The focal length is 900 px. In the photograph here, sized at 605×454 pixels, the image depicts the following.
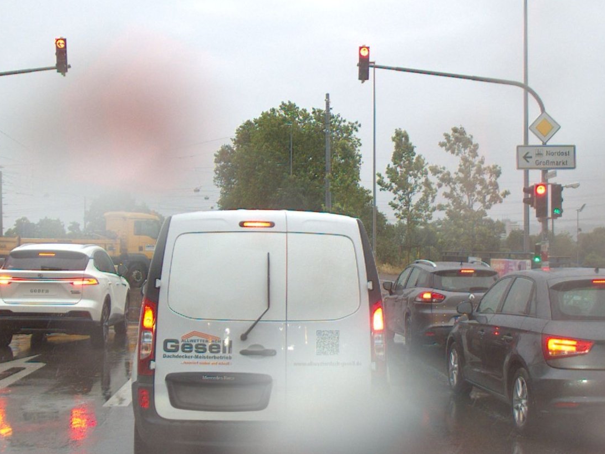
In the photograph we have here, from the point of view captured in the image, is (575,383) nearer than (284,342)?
No

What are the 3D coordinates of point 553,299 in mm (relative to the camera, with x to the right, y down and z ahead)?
(2146, 591, 7688)

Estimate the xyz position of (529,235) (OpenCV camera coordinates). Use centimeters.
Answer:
(754, 28, 2984)

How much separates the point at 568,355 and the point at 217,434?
128 inches

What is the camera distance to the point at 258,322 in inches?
226

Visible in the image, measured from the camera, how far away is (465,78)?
23.5 metres

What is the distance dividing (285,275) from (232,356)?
599 millimetres

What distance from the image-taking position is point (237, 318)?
5725mm

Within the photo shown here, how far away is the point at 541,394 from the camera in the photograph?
7434 millimetres

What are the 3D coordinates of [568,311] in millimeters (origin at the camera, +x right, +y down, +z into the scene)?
(2231, 673, 7550)

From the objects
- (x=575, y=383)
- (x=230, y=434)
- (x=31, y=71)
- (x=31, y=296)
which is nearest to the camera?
(x=230, y=434)

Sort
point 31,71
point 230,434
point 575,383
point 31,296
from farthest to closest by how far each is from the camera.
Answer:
point 31,71 → point 31,296 → point 575,383 → point 230,434

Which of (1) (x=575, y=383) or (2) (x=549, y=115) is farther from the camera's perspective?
(2) (x=549, y=115)

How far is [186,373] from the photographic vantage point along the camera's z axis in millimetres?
5716

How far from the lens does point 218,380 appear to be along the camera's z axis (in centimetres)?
570

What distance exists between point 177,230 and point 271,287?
71 centimetres

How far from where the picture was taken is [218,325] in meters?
5.72

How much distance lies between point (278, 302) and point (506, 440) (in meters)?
2.81

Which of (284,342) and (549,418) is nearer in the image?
(284,342)

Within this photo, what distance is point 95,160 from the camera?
14.2m

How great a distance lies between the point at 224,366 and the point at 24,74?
61.3ft

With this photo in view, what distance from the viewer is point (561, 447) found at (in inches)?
285

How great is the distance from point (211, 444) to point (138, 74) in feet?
7.67
